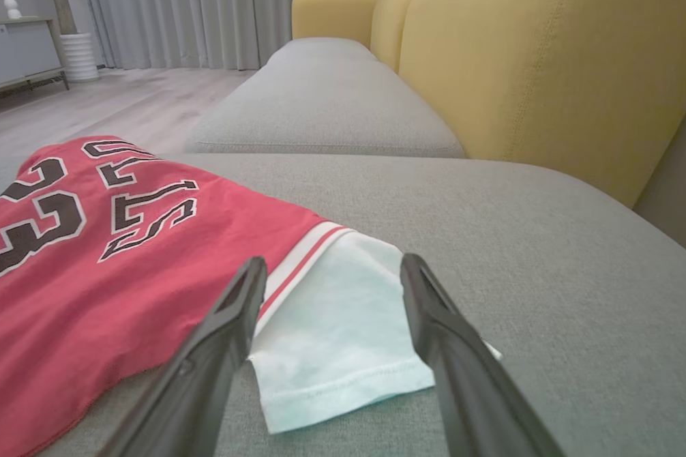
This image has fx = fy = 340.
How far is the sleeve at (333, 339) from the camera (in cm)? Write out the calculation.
Physical size ≈ 8.7 cm
Opposite edges: (311, 257), (354, 411)
Size in the image = sqrt((354 - 311)^2 + (411 - 257)^2) = 160 px
Depth = focal length * physical size / size in the image = 340 * 8.7 / 160 = 18.5 cm
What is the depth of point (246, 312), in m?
0.09
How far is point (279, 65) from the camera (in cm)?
119.8
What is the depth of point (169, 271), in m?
0.20
